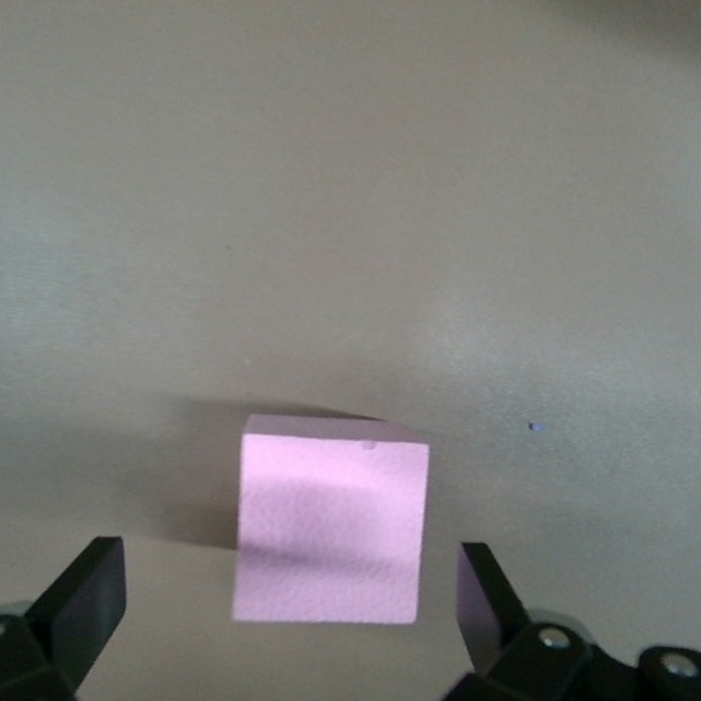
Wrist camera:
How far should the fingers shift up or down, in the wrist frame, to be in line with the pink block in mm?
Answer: up: 20
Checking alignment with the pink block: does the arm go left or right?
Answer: right
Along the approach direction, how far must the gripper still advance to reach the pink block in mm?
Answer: 13
